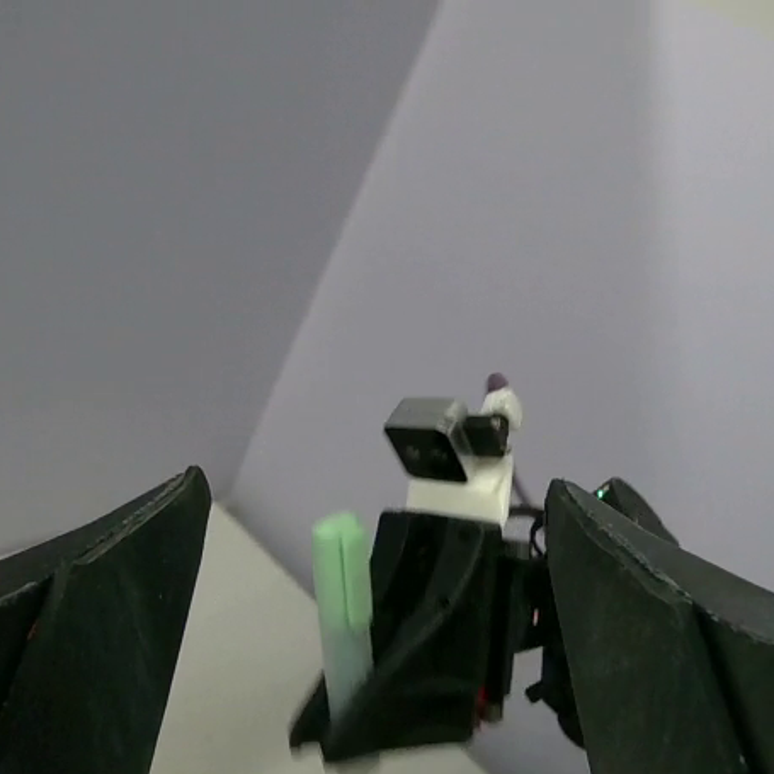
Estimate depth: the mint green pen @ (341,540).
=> approx. 26 centimeters
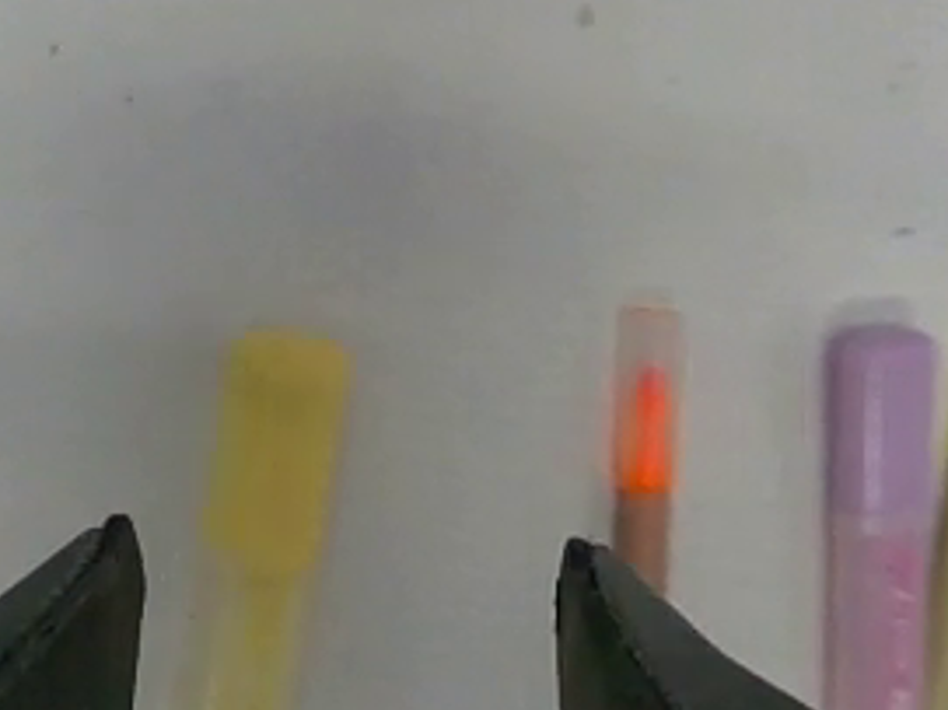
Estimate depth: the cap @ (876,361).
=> approx. 30 centimeters
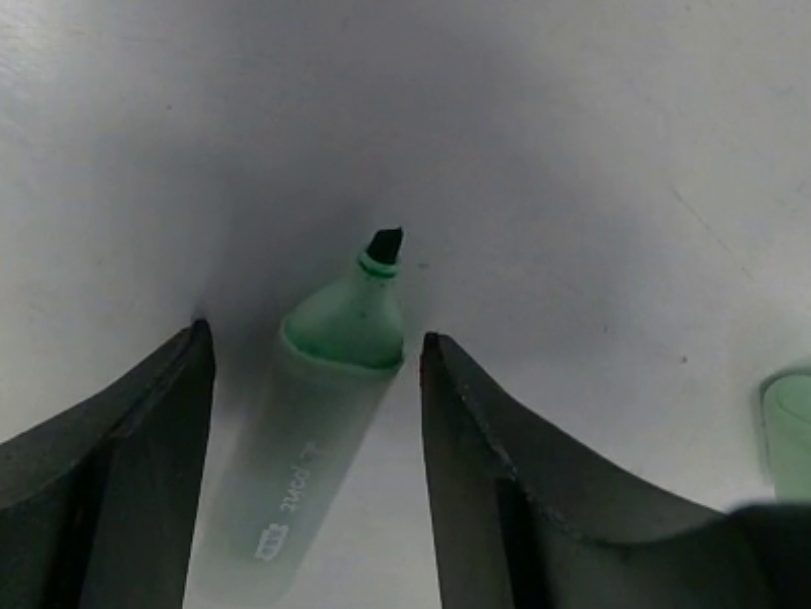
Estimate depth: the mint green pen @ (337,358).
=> approx. 15 centimeters
